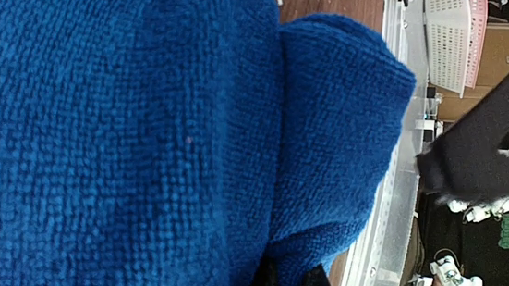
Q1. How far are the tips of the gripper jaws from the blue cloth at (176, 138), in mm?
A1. 69

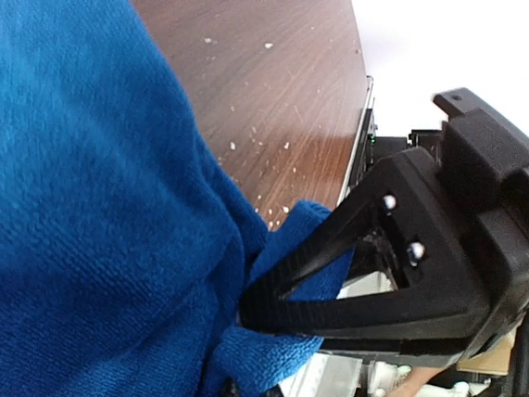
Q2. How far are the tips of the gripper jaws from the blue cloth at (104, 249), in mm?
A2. 64

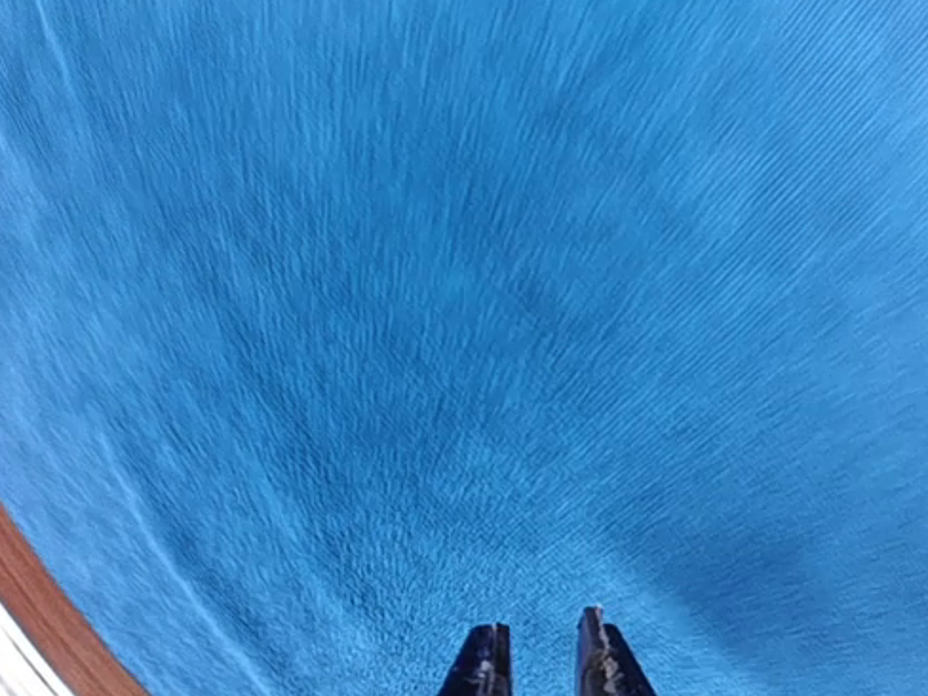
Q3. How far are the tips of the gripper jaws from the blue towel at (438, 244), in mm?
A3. 72

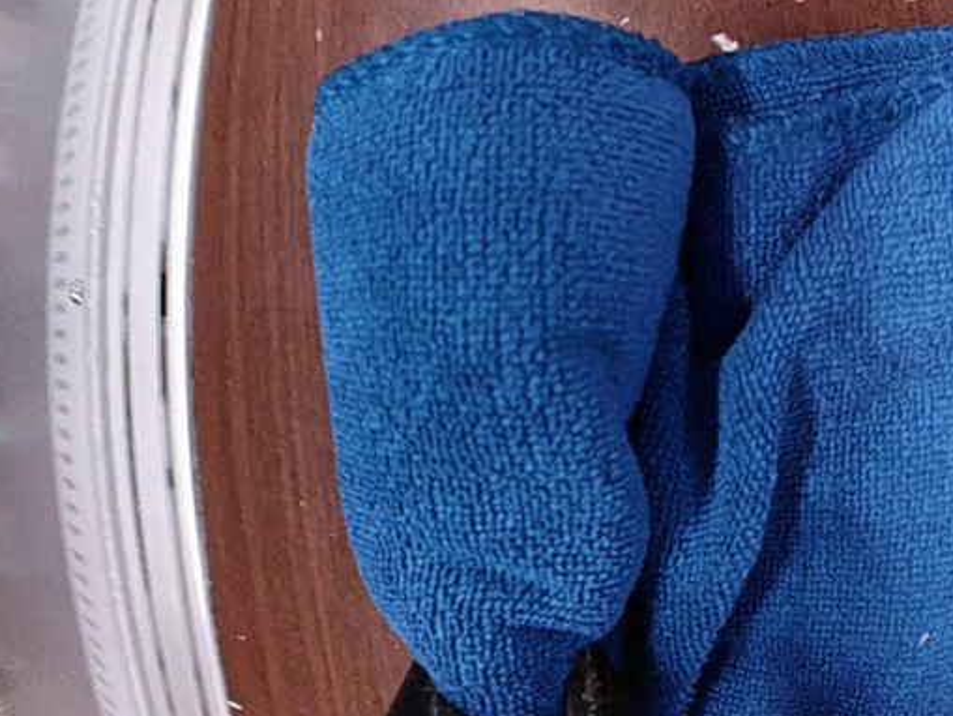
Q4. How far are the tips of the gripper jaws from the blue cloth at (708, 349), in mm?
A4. 58

